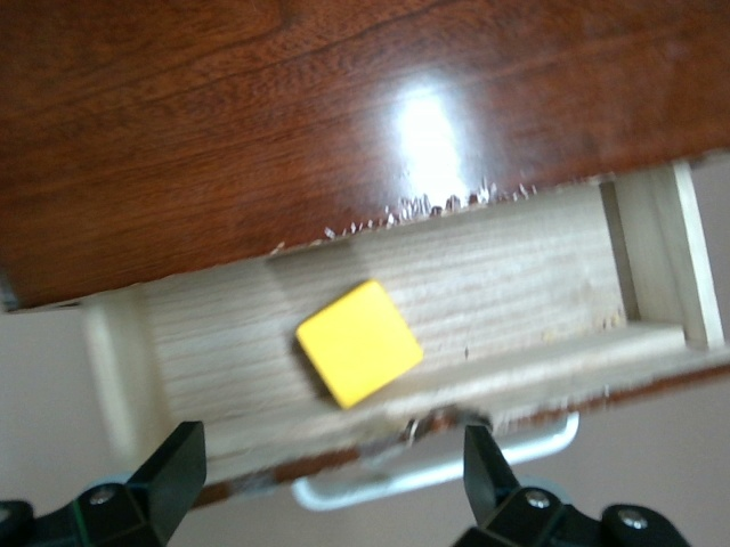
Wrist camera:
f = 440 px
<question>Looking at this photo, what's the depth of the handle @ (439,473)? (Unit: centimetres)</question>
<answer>about 24.6 centimetres</answer>
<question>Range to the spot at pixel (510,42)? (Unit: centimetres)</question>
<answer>about 19.1 centimetres</answer>
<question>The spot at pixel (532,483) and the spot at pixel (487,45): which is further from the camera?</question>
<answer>the spot at pixel (532,483)</answer>
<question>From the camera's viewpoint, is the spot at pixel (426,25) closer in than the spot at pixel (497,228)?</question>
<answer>yep</answer>
